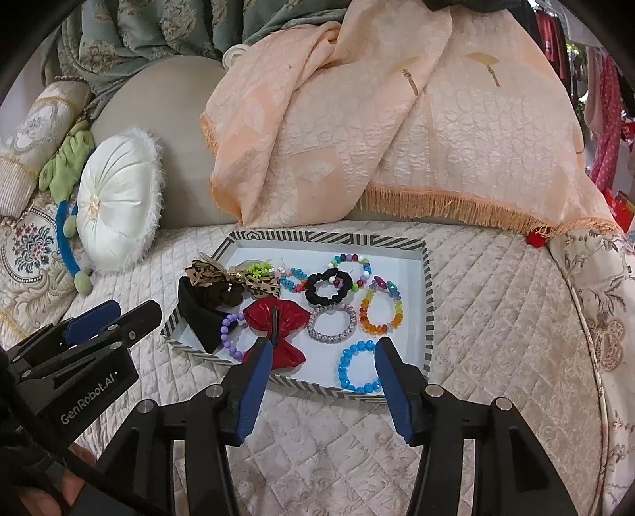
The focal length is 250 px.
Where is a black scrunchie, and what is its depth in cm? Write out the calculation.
Pixel: (347, 282)
Edges: (305, 295), (352, 280)
Size in the image = √((352 - 305)² + (295 - 280)²) = 49 px
Real size ≈ 6.5 cm
Distance = focal length · real size / size in the image = 250 · 6.5 / 49 = 33.2 cm
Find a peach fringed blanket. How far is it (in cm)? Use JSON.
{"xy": [408, 110], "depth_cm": 28.9}
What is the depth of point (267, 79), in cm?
32.3
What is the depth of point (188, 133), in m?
0.426
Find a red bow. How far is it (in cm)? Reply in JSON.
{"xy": [292, 316], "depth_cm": 29.0}
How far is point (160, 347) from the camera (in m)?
0.306
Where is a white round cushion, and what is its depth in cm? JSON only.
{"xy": [122, 178], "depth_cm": 38.3}
